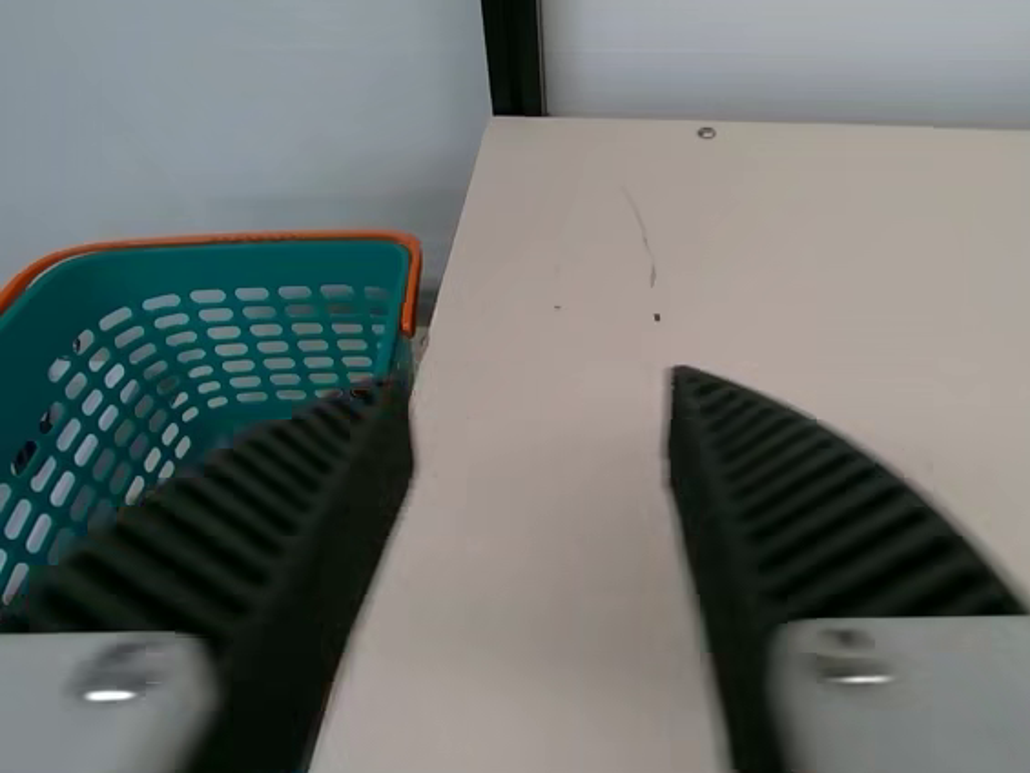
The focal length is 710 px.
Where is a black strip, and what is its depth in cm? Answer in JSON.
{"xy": [516, 30], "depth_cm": 51.8}
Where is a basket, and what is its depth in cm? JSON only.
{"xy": [148, 349], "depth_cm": 56.6}
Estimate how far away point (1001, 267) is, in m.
0.441
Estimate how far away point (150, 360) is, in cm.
56.1
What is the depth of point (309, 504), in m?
0.096
